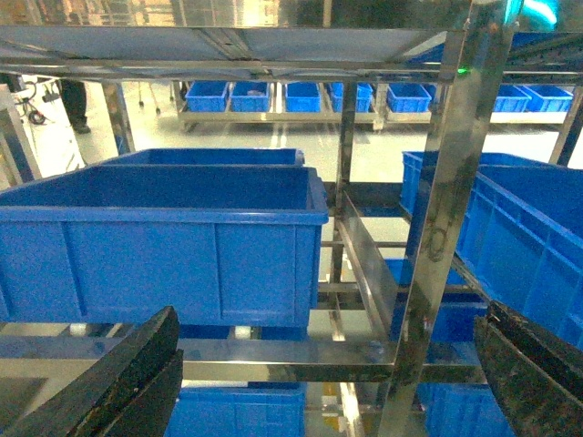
The blue box at pixel (106, 243) is located 17.5 inches from the end effector's fingertips.
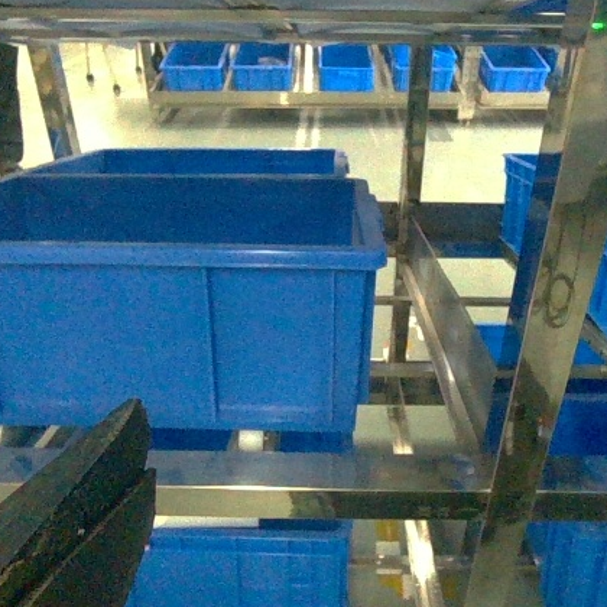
The blue box at pixel (41, 299) is located 17.3 inches from the end effector's fingertips.
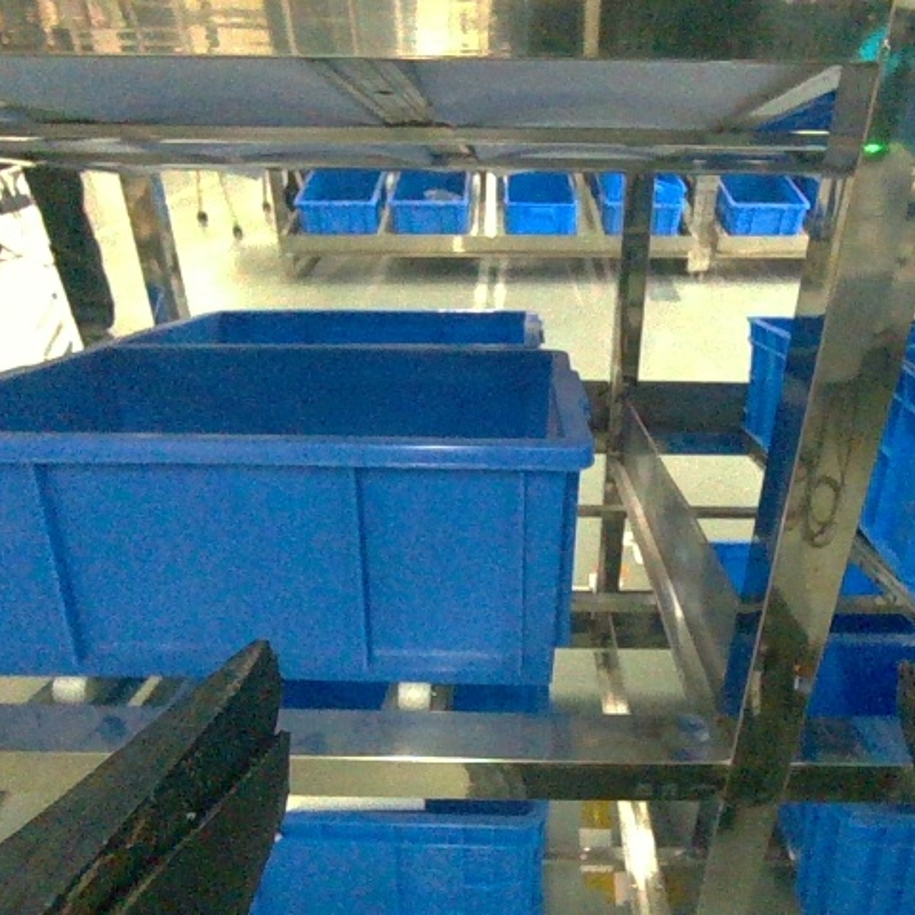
The blue box at pixel (128, 509) is located 17.5 inches from the end effector's fingertips.
